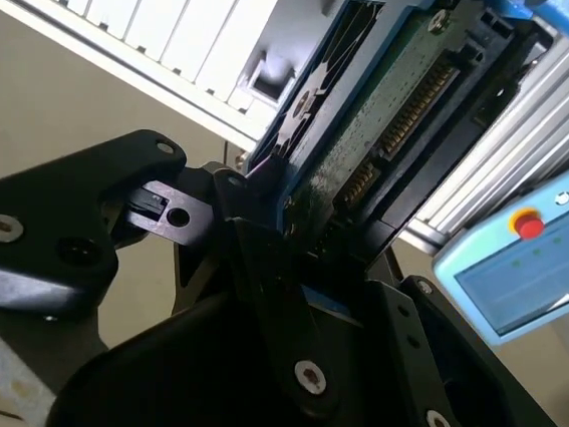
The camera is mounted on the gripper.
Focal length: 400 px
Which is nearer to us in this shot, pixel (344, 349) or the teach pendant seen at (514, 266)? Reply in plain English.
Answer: Between the teach pendant seen at (514, 266) and pixel (344, 349), the nearer to the camera turns out to be pixel (344, 349).
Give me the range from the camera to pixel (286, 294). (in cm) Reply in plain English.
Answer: The z-distance from the camera to pixel (286, 294) is 8.4 cm.
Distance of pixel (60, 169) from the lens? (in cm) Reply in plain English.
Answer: The z-distance from the camera to pixel (60, 169) is 8.4 cm.
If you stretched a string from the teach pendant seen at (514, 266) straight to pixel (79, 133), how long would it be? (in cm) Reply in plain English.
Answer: From the teach pendant seen at (514, 266) to pixel (79, 133) it is 131.2 cm.
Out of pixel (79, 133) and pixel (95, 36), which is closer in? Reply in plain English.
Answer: In this photo, of pixel (79, 133) and pixel (95, 36), the one closer to the camera is pixel (95, 36).
